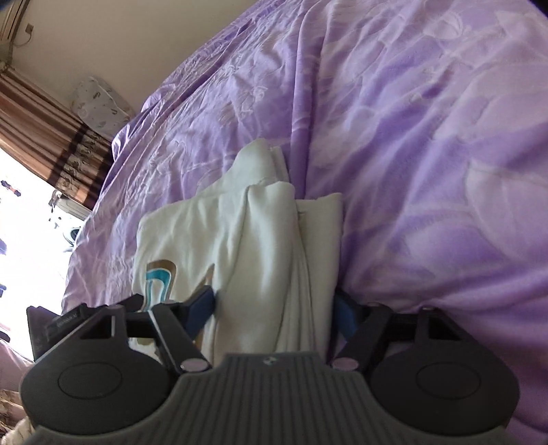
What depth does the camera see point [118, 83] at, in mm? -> 1471
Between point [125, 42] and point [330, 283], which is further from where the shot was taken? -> point [125, 42]
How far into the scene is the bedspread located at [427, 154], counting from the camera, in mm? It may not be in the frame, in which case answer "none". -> 97
